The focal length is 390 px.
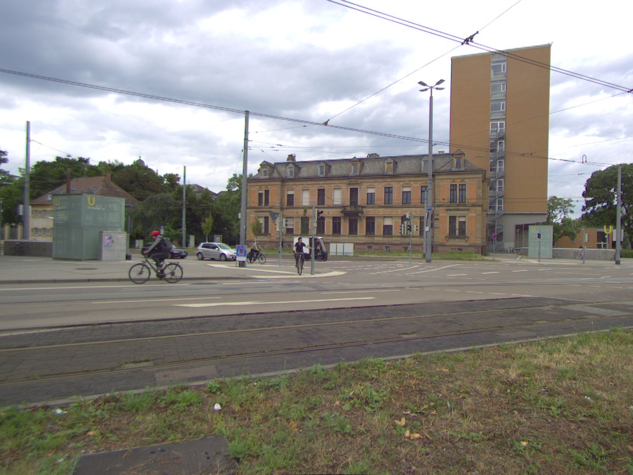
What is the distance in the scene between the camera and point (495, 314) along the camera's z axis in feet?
25.4

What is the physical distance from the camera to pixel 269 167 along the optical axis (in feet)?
208

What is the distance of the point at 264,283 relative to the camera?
1339cm

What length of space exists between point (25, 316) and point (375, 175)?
51860 millimetres

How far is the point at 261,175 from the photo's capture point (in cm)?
6184

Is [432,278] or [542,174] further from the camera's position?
[542,174]

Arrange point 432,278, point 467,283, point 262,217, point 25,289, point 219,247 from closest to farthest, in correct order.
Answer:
1. point 25,289
2. point 467,283
3. point 432,278
4. point 219,247
5. point 262,217

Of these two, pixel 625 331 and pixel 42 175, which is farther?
pixel 42 175

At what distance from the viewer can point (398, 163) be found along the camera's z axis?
56.4 meters

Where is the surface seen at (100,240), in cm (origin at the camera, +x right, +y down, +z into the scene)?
(-1357, 17, 2525)

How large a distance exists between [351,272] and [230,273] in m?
5.70

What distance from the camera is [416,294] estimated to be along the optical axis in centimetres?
1073

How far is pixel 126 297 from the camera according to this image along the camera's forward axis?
10.0m

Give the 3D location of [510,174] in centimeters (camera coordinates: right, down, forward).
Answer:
(3748, -1167, 7368)

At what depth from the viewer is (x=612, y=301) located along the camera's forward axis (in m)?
10.1

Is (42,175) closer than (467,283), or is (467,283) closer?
(467,283)

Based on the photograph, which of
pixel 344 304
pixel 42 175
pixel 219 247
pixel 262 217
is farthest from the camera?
pixel 42 175

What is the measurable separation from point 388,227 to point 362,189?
843 centimetres

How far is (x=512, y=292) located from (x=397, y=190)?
44.8m

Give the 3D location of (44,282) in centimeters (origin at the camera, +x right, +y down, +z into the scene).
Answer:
(-898, 143, 1334)

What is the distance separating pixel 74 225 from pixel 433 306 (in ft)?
81.0

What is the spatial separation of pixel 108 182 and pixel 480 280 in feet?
248

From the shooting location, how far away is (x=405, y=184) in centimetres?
5484
